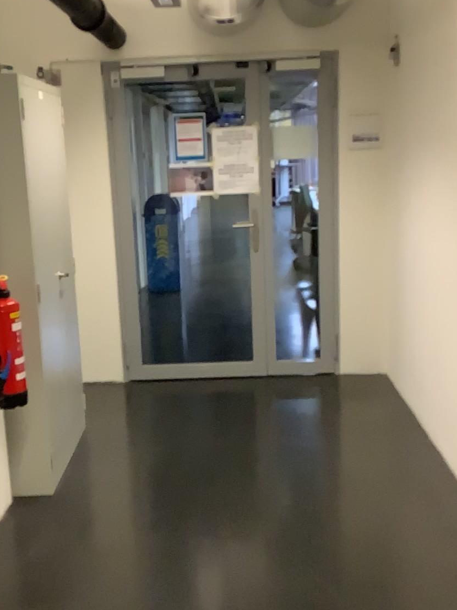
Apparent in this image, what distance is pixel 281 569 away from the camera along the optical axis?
10.6 ft

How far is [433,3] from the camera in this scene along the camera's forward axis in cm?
421

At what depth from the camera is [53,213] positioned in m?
4.00

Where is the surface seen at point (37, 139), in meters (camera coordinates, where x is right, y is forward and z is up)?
(-0.86, 3.93, 0.74)

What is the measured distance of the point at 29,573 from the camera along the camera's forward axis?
3.25m

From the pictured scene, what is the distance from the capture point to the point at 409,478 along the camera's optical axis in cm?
410

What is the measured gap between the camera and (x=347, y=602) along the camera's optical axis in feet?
9.79

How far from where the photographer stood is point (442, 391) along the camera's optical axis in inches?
168

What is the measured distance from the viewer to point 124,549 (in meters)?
3.45

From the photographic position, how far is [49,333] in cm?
397
